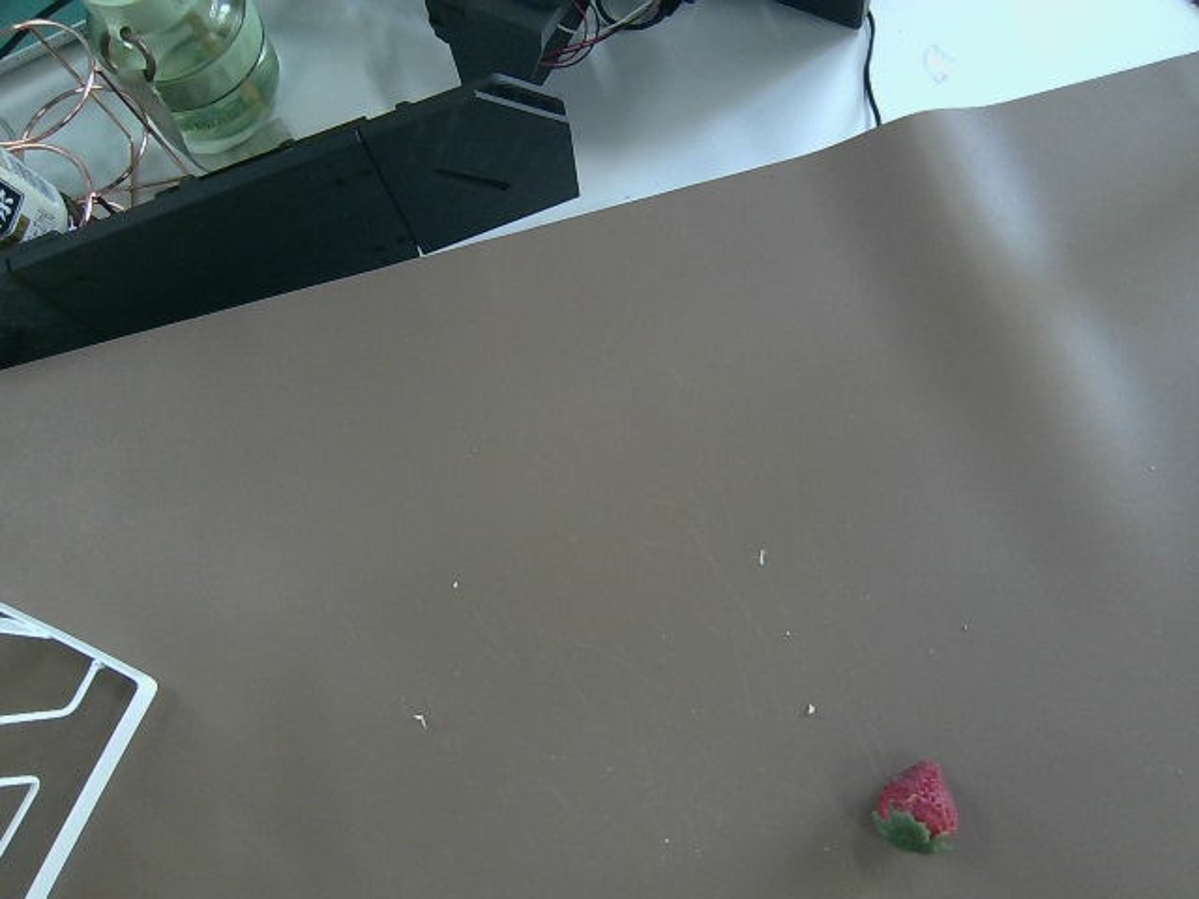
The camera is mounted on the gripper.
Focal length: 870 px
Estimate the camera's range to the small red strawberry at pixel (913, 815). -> roughly 0.351 meters
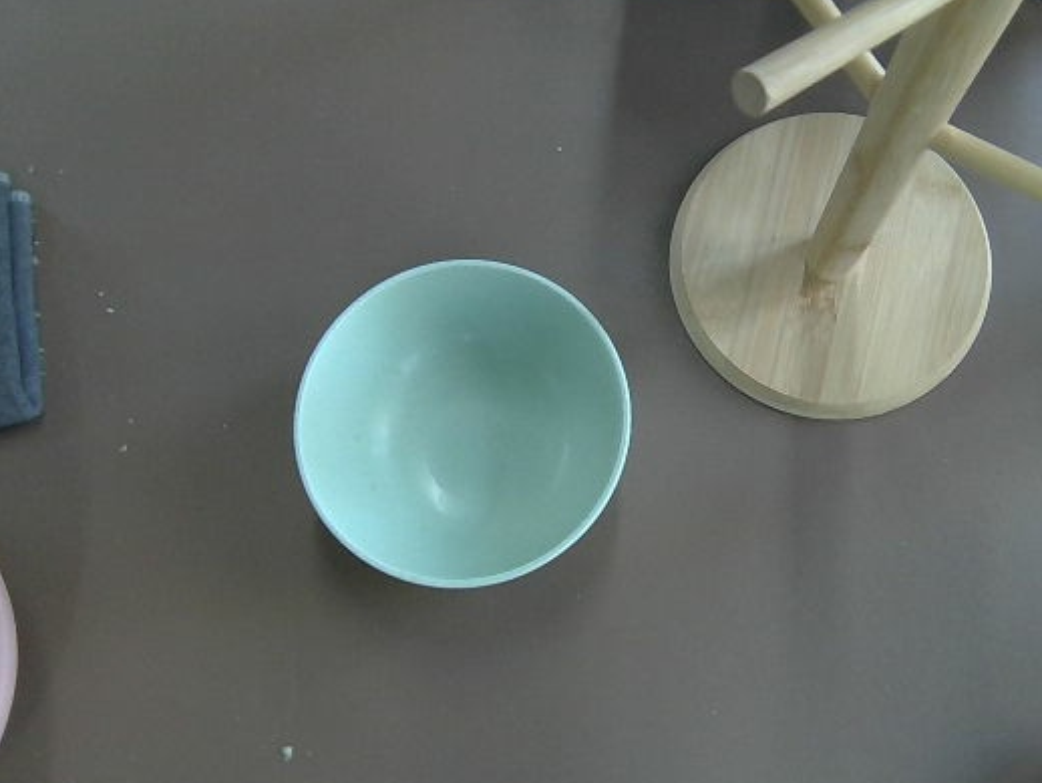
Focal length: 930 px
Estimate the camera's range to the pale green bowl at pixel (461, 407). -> roughly 0.418 meters
